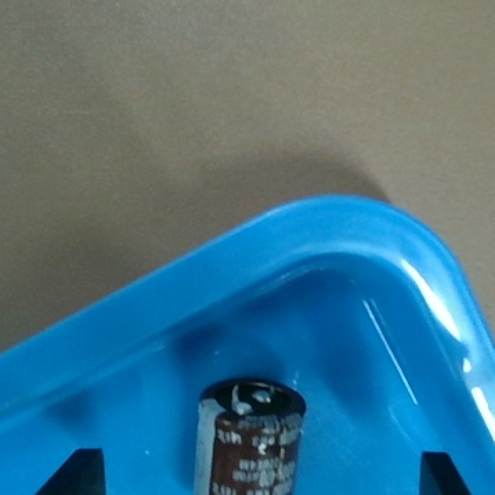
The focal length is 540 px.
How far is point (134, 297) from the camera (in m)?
0.127
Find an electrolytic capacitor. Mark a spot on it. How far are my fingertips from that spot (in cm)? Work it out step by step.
Where the fingertips would meet: pixel (262, 480), depth ≈ 16.4 cm
Electrolytic capacitor: pixel (252, 474), depth ≈ 14.1 cm
Forward = object depth - fingertip depth = 14.1 - 16.4 = -2.3 cm
Right of the fingertips ≈ -0.1 cm
Down from the fingertips ≈ -1.0 cm
Distance = √(forward² + right² + down²) = √((-2.3)² + (-0.1)² + (-1.0)²) = 2.5 cm
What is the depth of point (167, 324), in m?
0.130
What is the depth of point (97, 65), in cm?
14.4
